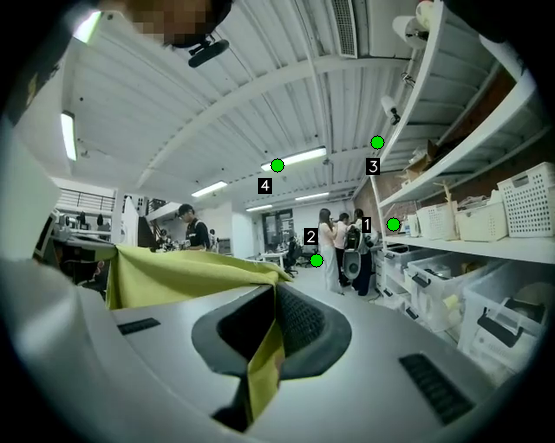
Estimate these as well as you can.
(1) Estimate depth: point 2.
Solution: 5.11 m
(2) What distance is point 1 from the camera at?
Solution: 2.15 m
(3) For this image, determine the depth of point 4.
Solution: 2.39 m
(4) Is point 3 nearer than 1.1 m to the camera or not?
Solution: No
